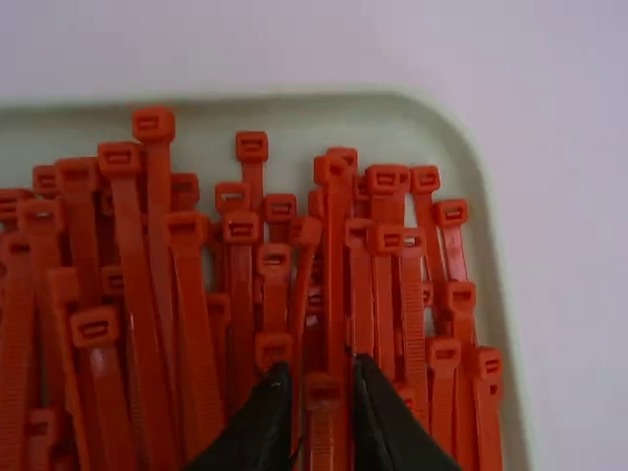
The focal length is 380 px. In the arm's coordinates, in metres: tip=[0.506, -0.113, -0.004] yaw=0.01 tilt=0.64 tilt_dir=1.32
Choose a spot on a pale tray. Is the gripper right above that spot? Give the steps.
Pale tray: pixel (432, 122)
Spot straight below the gripper: (321, 374)
Error right in the image ≈ 0.038 m
Error up in the image ≈ 0.075 m
Image right, in the arm's axes = (cos(yaw), sin(yaw)) = (cos(0.01), sin(0.01)) = (1.000, 0.010)
Image up, in the arm's axes = (-sin(yaw), cos(yaw)) = (-0.010, 1.000)
Move = error right · image right + error up · image up = 0.038 · (1.000, 0.010) + 0.075 · (-0.010, 1.000) = (0.037, 0.075) m
Target = tip + move = (0.506, -0.113) + (0.037, 0.075) = (0.543, -0.038) m
Length of the move = √(0.037² + 0.075²) = 0.084 m
Lined up (within 0.02 m)? 0.084 ≥ 0.02, so no
